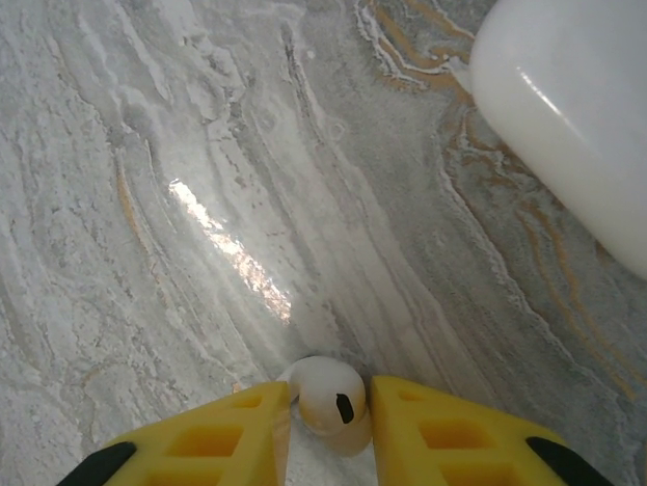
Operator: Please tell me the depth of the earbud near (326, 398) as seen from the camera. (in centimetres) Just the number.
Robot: 8.5
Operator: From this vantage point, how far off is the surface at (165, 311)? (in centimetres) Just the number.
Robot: 10.8
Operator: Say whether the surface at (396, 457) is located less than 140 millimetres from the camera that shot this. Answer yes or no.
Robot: yes
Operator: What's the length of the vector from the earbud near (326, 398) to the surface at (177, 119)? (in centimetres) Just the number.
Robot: 7.4
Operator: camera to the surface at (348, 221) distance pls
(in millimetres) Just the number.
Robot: 90
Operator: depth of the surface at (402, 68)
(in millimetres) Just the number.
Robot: 82
